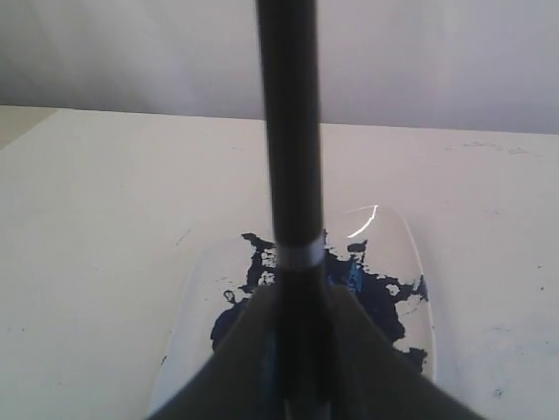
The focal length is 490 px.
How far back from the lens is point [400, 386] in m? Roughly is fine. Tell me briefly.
About 0.08 meters from the camera.
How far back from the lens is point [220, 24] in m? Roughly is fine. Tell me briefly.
About 0.79 meters from the camera.
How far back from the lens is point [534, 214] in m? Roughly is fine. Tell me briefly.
About 0.45 meters from the camera.
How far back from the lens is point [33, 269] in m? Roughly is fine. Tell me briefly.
About 0.67 meters from the camera.
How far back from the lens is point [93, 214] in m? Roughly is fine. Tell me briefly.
About 0.74 meters from the camera.
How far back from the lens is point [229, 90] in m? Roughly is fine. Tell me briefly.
About 0.89 meters from the camera.
